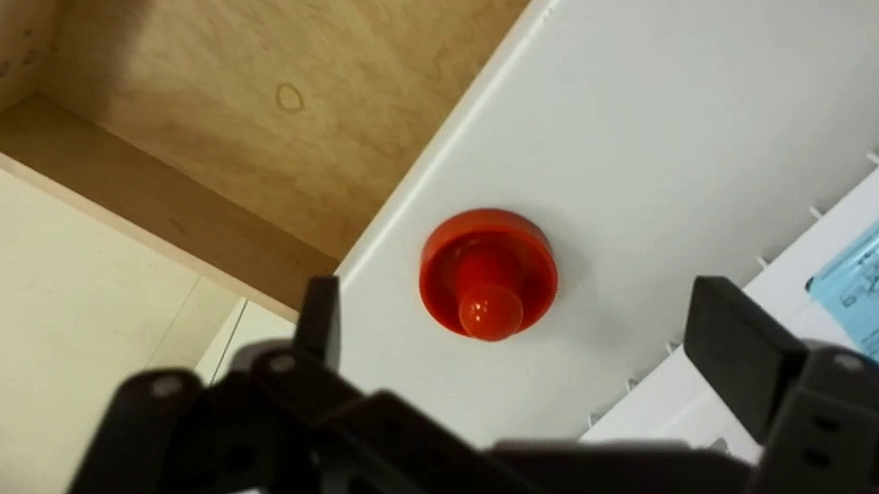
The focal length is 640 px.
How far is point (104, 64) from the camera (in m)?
0.496
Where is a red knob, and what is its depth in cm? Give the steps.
Position in the image: (489, 271)
Edge pixels: (420, 275), (556, 275)
Size in pixels = 556 - 420 = 136 px
Real size ≈ 7.3 cm
Depth = focal length × real size / size in pixels = 640 × 7.3 / 136 = 34.4 cm
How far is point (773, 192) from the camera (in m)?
0.334
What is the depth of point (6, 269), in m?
1.412
